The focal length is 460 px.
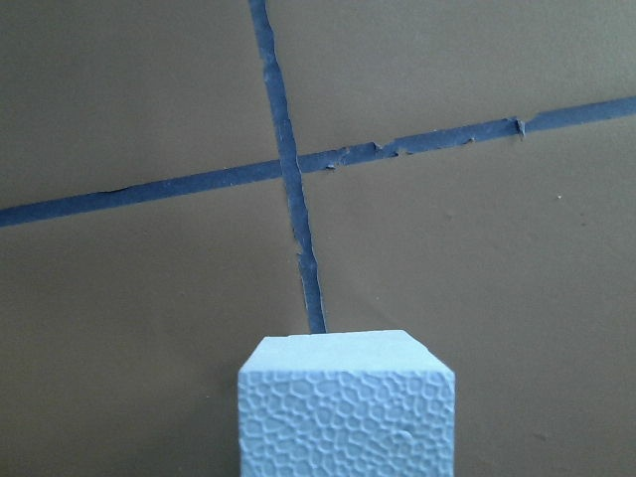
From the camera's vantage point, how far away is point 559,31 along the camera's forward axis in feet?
0.834

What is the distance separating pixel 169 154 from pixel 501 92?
0.185 m

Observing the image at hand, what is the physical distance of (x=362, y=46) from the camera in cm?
25.5

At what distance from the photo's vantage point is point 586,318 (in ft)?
0.808

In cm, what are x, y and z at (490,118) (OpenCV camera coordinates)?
(9.4, -6.7, 25.2)

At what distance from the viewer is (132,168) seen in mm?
254

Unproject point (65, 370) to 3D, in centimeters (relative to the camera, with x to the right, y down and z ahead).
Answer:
(-13.7, 7.0, 24.9)

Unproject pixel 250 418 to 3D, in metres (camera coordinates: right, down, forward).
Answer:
(-0.022, 0.059, 0.153)

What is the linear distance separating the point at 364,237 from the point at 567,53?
151mm

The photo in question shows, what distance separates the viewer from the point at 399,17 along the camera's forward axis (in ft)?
0.839

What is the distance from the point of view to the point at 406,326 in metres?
0.247

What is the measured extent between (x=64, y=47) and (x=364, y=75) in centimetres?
16.8

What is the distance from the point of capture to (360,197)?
0.251 metres

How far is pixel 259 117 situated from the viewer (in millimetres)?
254

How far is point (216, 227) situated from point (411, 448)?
0.151 m

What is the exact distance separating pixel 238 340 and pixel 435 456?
12.6 centimetres

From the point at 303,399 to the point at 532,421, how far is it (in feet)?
0.505

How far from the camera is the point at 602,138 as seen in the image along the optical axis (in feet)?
0.823
